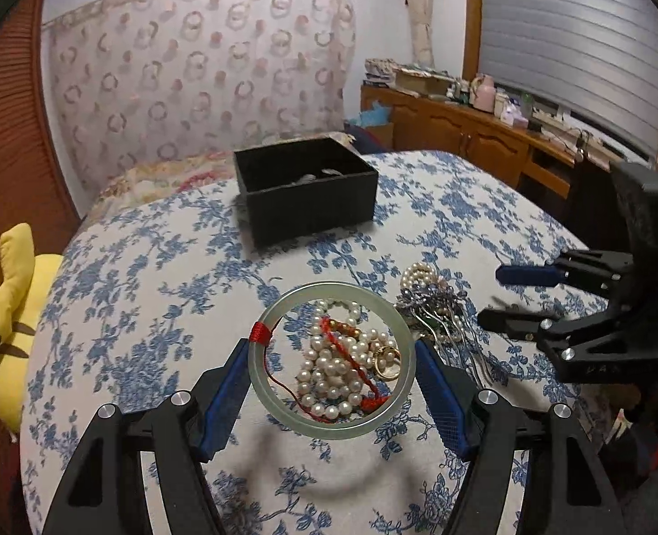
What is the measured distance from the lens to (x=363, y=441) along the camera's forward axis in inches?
5.21

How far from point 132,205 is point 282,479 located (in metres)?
1.126

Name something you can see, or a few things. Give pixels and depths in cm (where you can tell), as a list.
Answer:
- yellow plush toy [15, 312]
- patterned cloth [200, 68]: 139.6 cm
- black box [308, 190]: 23.9 cm
- gold ring [387, 364]
- pearl necklace [331, 370]
- pale green jade bangle [394, 409]

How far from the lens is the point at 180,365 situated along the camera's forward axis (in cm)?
16.4

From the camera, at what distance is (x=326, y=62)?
1.718 m

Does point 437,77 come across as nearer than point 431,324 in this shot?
No

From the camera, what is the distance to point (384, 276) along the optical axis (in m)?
0.230

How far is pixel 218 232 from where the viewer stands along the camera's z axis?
27.7 centimetres

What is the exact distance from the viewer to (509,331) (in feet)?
0.468

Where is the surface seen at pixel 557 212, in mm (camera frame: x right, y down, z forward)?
(1102, -272, 987)

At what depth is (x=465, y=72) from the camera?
4.759ft

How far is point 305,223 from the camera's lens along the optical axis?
26.2cm

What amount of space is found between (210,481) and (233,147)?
216.5 cm

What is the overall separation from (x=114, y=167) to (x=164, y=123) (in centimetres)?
50.1

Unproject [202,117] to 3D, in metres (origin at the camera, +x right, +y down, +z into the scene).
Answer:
(-0.912, -1.078, 1.633)

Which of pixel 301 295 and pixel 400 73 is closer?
pixel 301 295

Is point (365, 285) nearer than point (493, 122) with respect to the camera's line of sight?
Yes

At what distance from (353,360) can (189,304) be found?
141 mm
